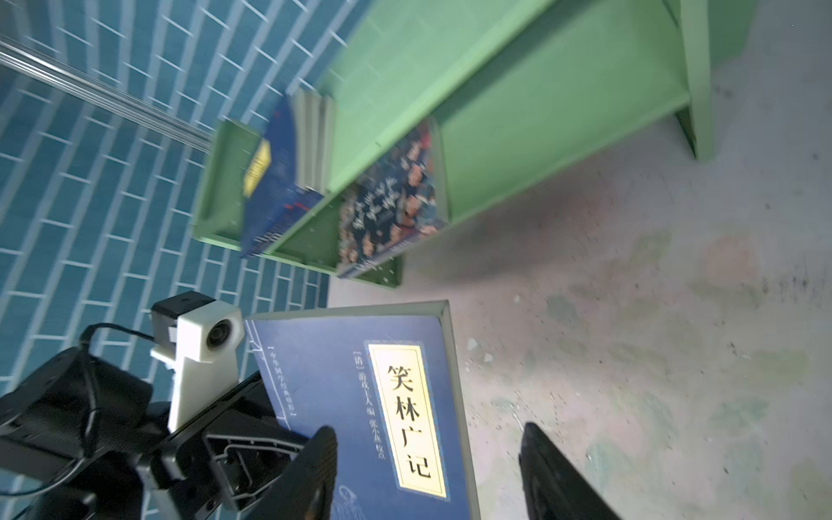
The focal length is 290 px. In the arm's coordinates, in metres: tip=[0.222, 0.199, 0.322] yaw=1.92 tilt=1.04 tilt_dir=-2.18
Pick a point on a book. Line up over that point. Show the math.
Book: pixel (359, 371)
Going straight down, the gripper lands at: (628, 394)
Error right in the picture ≈ -0.069 m
Error up in the picture ≈ 0.021 m
Picture right, in the arm's axes = (cos(yaw), sin(yaw)) = (cos(1.92), sin(1.92)) = (-0.342, 0.940)
Picture up, in the arm's axes = (-sin(yaw), cos(yaw)) = (-0.940, -0.342)
Move = error right × picture right + error up × picture up = -0.069 × (-0.342, 0.940) + 0.021 × (-0.940, -0.342) = (0.004, -0.072) m
Target = tip + move = (0.222, 0.199) + (0.004, -0.072) = (0.226, 0.127) m
Distance to move = √(0.004² + (-0.072)²) = 0.072 m
Already lined up (within 0.02 m)? 0.072 ≥ 0.02, so no
